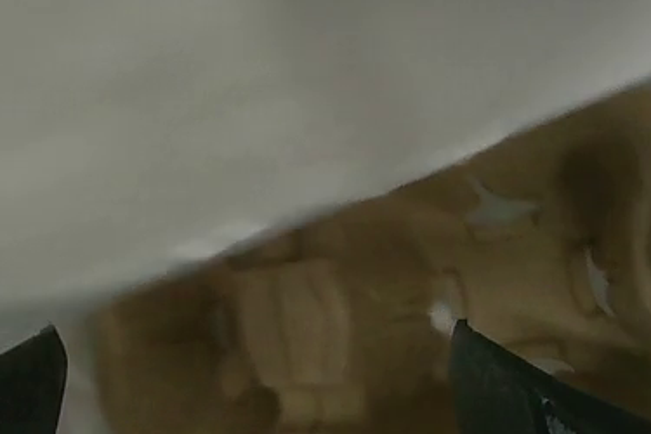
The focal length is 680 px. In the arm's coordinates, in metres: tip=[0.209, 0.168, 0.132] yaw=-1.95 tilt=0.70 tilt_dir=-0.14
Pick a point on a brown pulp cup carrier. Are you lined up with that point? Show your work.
Brown pulp cup carrier: at (565, 240)
Going straight down, the gripper lands at: (327, 253)
Gap right in the picture ≈ 0.087 m
Gap up in the picture ≈ 0.007 m
Picture right, in the arm's axes = (cos(yaw), sin(yaw)) = (cos(-1.95), sin(-1.95)) = (-0.370, -0.929)
Picture up, in the arm's axes = (-sin(yaw), cos(yaw)) = (0.929, -0.370)
Move = gap right · picture right + gap up · picture up = 0.087 · (-0.370, -0.929) + 0.007 · (0.929, -0.370) = (-0.026, -0.083) m
Goal = tip + move = (0.209, 0.168) + (-0.026, -0.083) = (0.183, 0.085) m
Length of the move = √((-0.026)² + (-0.083)²) = 0.087 m
Lined up (within 0.02 m)? 0.087 ≥ 0.02, so no
